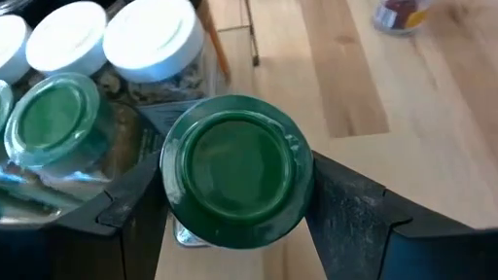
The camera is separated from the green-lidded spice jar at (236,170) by 8.5 centimeters.
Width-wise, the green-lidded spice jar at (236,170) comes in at 4.2 centimeters.
